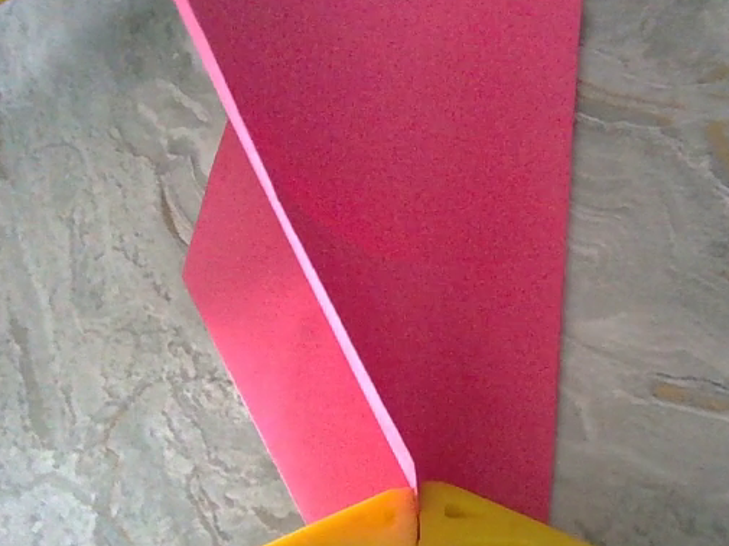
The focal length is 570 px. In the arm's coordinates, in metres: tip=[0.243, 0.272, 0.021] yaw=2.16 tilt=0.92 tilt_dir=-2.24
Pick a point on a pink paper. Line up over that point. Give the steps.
Pink paper: pixel (399, 88)
Going straight down, the gripper lands at: (430, 517)
Offset right in the picture: about 0.003 m
Offset up in the picture: about 0.081 m
Picture right, in the arm's axes = (cos(yaw), sin(yaw)) = (cos(2.16), sin(2.16)) = (-0.556, 0.831)
Picture up, in the arm's axes = (-sin(yaw), cos(yaw)) = (-0.831, -0.556)
Move = offset right * picture right + offset up * picture up = 0.003 * (-0.556, 0.831) + 0.081 * (-0.831, -0.556) = (-0.069, -0.043) m
Target = tip + move = (0.243, 0.272) + (-0.069, -0.043) = (0.174, 0.229) m
Distance to move = sqrt((-0.069)^2 + (-0.043)^2) = 0.081 m
Lined up already (within 0.02 m)? 0.081 >= 0.02, so no
